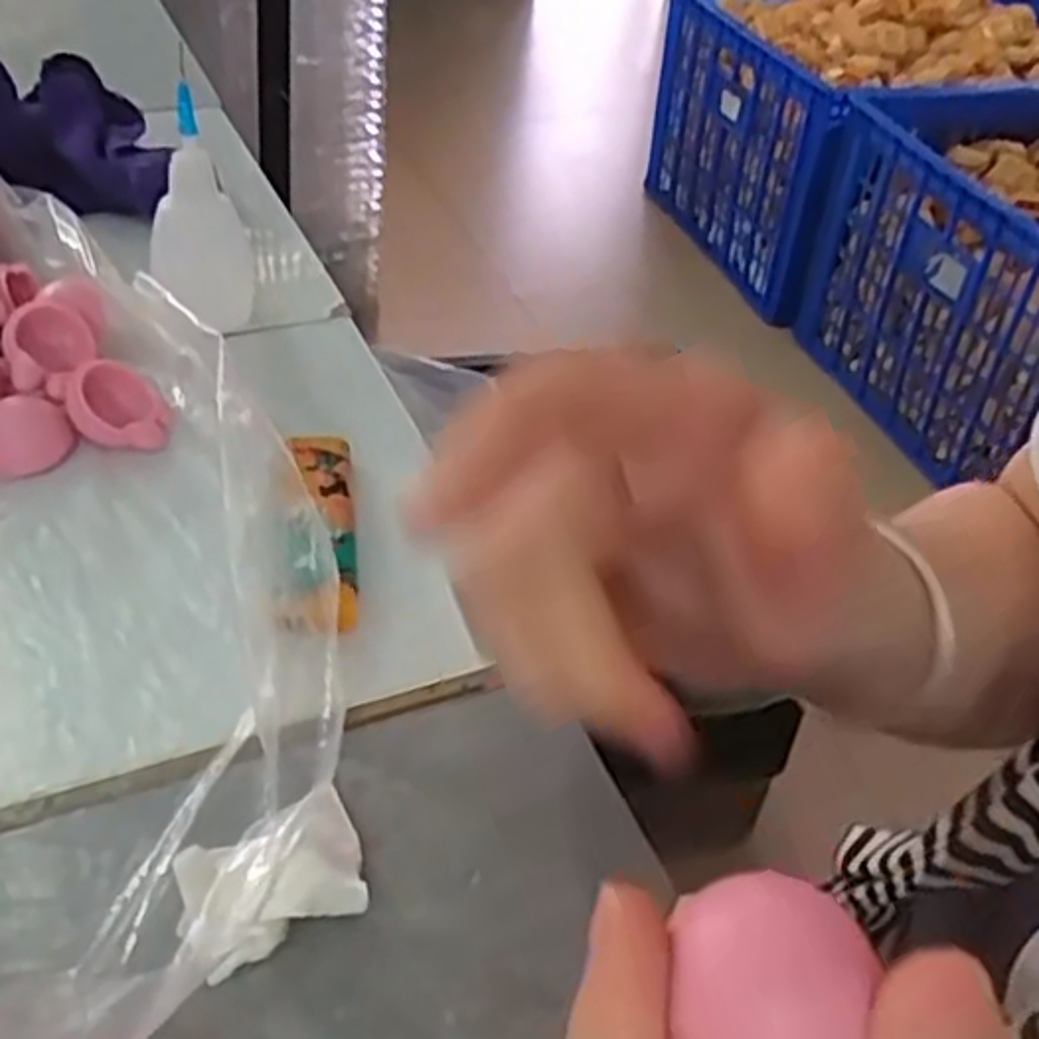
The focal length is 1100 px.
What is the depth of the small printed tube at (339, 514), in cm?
33.6
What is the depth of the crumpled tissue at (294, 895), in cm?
25.2
